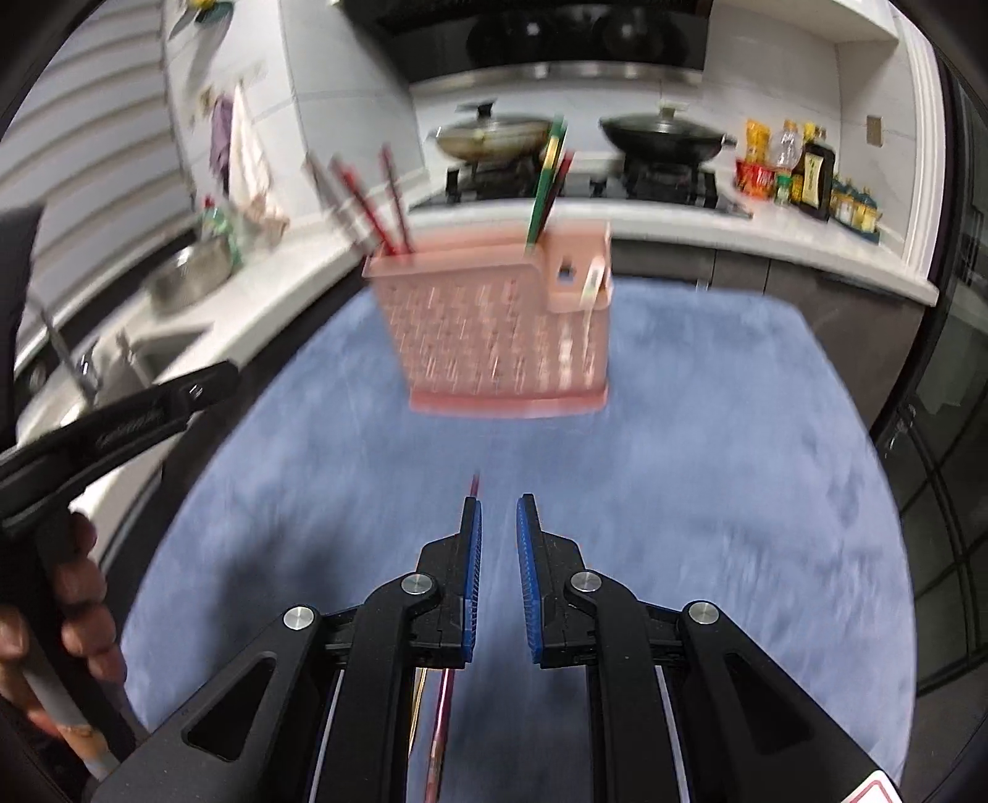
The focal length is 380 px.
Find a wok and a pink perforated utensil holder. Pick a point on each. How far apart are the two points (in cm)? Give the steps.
Wok: at (660, 138), depth ≈ 60.7 cm
Pink perforated utensil holder: at (499, 327), depth ≈ 28.4 cm
Gap across the image ≈ 63.6 cm
Depth gap = 60.7 − 28.4 = 32.3 cm
Straight-line distance = √(gap across the image² + depth gap²) = √(63.6² + 32.3²) = 71.3 cm
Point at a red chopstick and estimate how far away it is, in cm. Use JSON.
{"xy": [344, 174], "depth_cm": 25.9}
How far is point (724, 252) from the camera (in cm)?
57.9
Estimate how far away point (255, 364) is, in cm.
47.9
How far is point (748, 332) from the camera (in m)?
0.387
